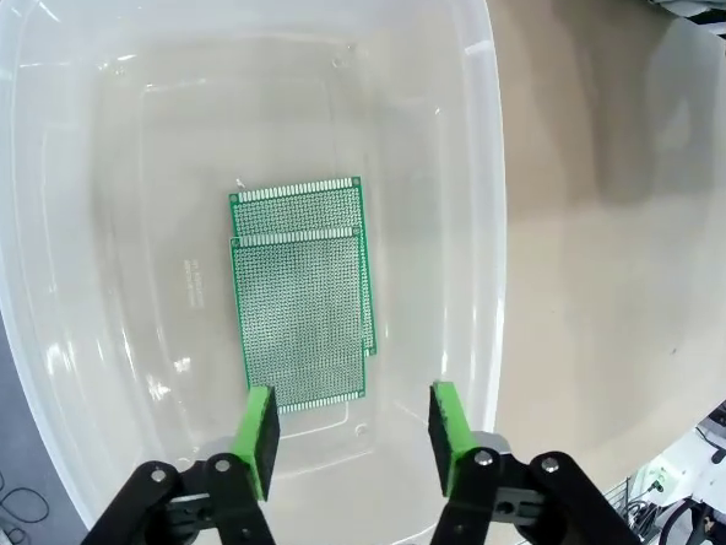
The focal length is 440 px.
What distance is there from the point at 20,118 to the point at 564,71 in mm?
359

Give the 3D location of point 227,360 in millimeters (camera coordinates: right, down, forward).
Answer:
(-85, 55, 265)

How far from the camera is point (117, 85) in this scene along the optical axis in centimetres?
20.6

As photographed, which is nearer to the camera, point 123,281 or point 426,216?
point 123,281

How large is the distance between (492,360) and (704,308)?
0.47 metres

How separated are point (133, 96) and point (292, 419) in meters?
0.23

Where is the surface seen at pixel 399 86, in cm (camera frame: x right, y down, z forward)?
(2.2, -11.1, 24.9)

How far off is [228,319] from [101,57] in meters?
0.17

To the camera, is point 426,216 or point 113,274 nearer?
point 113,274

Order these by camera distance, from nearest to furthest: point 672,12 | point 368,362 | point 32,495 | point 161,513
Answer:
point 161,513
point 368,362
point 672,12
point 32,495

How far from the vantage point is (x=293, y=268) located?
263 mm

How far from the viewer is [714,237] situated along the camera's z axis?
0.44 m

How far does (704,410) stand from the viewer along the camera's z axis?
0.55 meters

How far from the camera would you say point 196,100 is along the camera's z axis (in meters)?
0.22

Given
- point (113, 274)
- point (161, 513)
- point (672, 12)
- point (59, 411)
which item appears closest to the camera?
point (161, 513)

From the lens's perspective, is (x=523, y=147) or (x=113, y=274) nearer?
(x=113, y=274)

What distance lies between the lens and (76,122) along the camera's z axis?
192mm

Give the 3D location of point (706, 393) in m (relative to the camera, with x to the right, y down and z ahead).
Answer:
(0.553, 0.195, 0.537)

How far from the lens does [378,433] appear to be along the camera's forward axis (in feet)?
1.03

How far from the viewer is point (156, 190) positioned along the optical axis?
0.750 ft

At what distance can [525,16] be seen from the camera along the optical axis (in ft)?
0.92

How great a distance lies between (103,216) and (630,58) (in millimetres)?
446

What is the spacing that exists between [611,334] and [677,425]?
1.011ft
